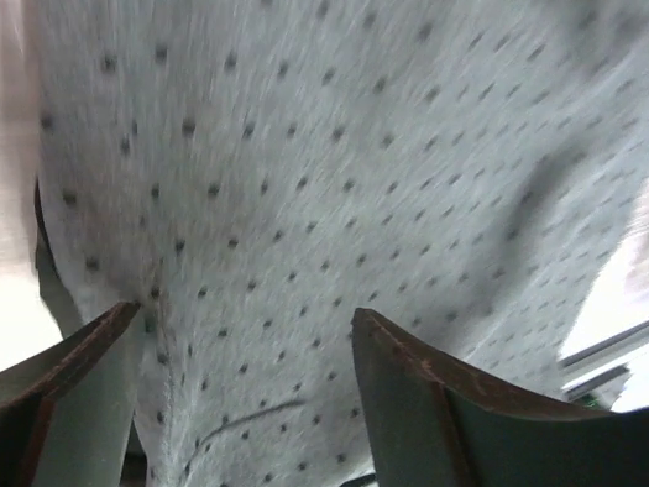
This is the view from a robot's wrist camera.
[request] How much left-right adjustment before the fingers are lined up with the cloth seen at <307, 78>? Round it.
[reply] right: 2 cm
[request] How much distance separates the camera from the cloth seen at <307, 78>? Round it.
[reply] 15 cm
